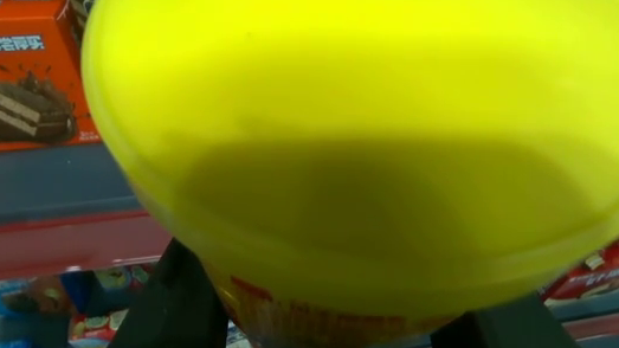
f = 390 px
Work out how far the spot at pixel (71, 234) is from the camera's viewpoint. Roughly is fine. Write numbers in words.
twenty-four centimetres
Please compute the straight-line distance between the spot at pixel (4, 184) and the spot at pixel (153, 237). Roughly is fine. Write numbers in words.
eleven centimetres
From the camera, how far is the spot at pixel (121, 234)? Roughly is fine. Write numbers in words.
twenty-five centimetres
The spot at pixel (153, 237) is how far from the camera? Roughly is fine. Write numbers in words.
twenty-five centimetres
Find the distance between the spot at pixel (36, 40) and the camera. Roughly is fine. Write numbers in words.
twenty-three centimetres
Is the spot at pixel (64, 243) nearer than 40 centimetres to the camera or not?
yes
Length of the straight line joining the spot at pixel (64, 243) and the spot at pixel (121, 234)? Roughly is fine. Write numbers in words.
four centimetres
